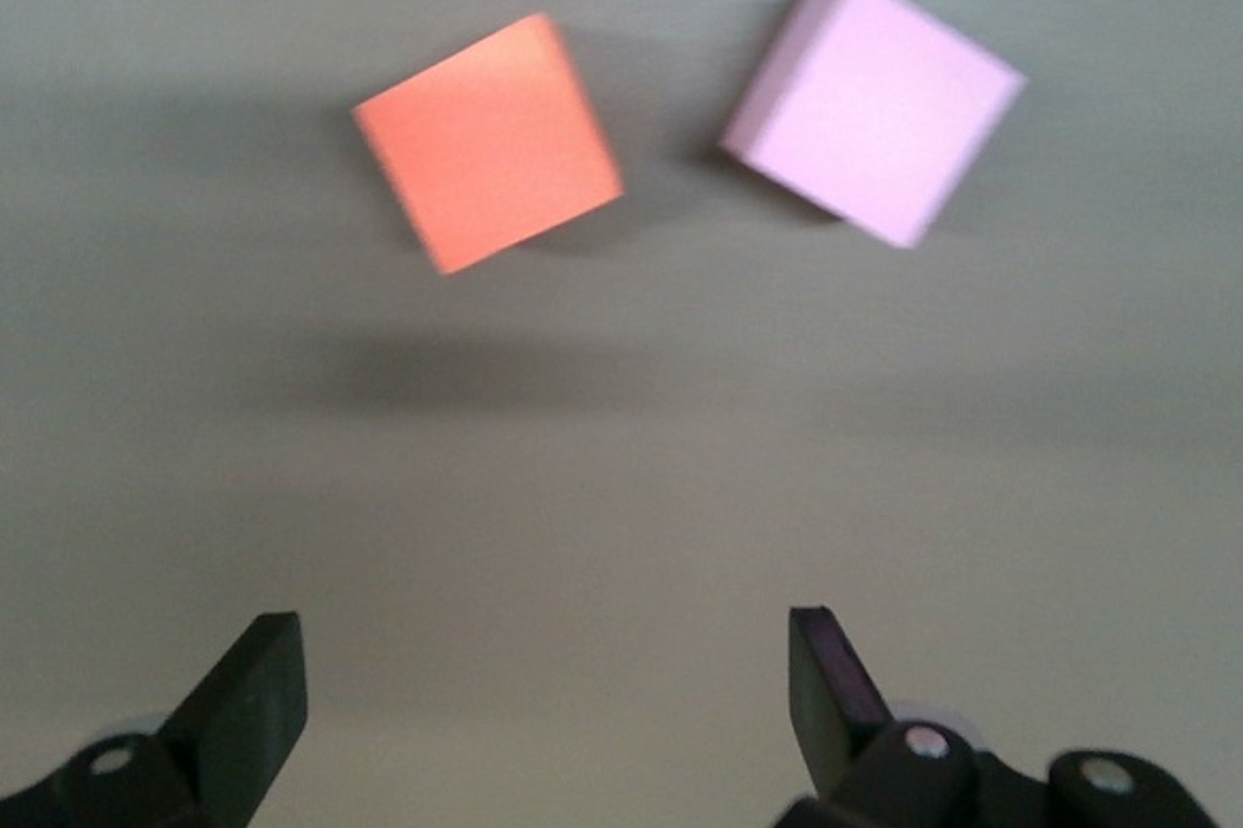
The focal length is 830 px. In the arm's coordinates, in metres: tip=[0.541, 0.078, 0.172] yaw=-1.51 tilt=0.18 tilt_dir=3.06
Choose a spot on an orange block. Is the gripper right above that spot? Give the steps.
Orange block: pixel (486, 141)
Spot straight below the gripper: (582, 345)
Gap right in the picture: about -0.026 m
Gap up in the picture: about 0.085 m
Picture right, in the arm's axes = (cos(yaw), sin(yaw)) = (cos(-1.51), sin(-1.51)) = (0.061, -0.998)
Picture up, in the arm's axes = (-sin(yaw), cos(yaw)) = (0.998, 0.061)
Move = gap right * picture right + gap up * picture up = -0.026 * (0.061, -0.998) + 0.085 * (0.998, 0.061) = (0.083, 0.031) m
Goal = tip + move = (0.541, 0.078) + (0.083, 0.031) = (0.624, 0.109) m
Length of the move = sqrt(0.083^2 + 0.031^2) = 0.089 m
Lined up (within 0.02 m)? 0.089 >= 0.02, so no
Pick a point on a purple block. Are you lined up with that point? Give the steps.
Purple block: pixel (869, 109)
Spot straight below the gripper: (582, 345)
Gap right in the picture: about 0.089 m
Gap up in the picture: about 0.094 m
Picture right, in the arm's axes = (cos(yaw), sin(yaw)) = (cos(-1.51), sin(-1.51)) = (0.061, -0.998)
Picture up, in the arm's axes = (-sin(yaw), cos(yaw)) = (0.998, 0.061)
Move = gap right * picture right + gap up * picture up = 0.089 * (0.061, -0.998) + 0.094 * (0.998, 0.061) = (0.099, -0.083) m
Goal = tip + move = (0.541, 0.078) + (0.099, -0.083) = (0.640, -0.005) m
Length of the move = sqrt(0.099^2 + (-0.083)^2) = 0.129 m
Lined up (within 0.02 m)? 0.129 >= 0.02, so no
